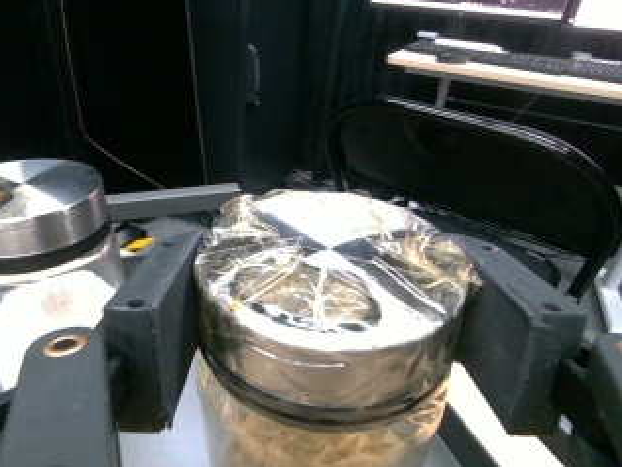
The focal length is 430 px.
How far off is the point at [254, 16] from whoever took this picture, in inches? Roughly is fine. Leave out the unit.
56
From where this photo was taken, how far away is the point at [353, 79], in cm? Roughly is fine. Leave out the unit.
206
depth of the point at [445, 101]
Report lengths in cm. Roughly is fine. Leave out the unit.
173
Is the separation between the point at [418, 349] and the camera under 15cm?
Yes
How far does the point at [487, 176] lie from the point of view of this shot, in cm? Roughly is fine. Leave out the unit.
67
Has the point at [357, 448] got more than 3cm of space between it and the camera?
Yes
